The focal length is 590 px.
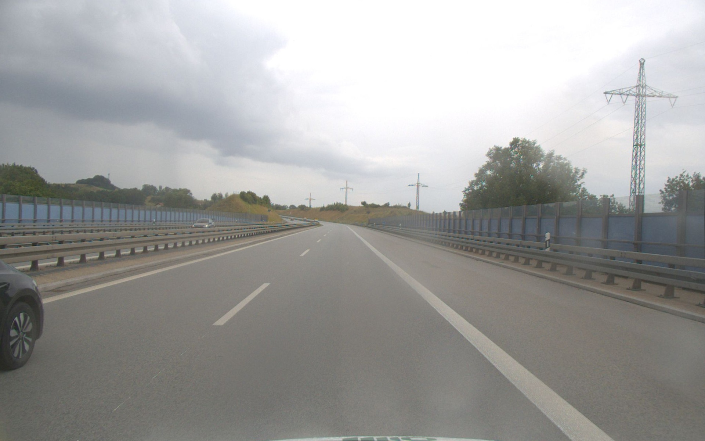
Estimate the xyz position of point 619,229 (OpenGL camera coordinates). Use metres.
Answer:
(7.53, -0.33, -17.05)

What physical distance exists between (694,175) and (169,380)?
81.1m

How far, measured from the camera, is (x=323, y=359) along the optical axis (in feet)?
21.6

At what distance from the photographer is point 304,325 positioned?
8706mm

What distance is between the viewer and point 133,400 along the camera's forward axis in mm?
4972

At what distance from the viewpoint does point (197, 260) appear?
22598 mm

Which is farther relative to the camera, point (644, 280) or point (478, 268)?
point (478, 268)

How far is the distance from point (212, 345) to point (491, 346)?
3458 mm

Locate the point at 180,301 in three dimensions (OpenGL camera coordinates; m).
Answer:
(-3.31, -1.51, -11.06)

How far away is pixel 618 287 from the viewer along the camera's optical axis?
545 inches

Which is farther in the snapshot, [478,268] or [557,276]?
[478,268]

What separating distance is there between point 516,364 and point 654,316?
187 inches

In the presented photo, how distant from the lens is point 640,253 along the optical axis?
1333 centimetres

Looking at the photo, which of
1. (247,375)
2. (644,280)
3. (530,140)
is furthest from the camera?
(530,140)

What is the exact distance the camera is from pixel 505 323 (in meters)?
9.08

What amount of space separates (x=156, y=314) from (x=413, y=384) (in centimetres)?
534

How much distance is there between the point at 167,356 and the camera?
6.68 metres

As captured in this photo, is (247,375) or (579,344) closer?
(247,375)

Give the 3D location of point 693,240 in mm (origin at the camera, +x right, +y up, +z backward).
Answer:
(7618, -510, -13461)

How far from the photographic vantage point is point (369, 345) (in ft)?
24.3

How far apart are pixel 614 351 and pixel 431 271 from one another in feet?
37.8

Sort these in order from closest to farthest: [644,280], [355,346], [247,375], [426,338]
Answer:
[247,375], [355,346], [426,338], [644,280]

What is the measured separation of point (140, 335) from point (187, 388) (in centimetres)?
277
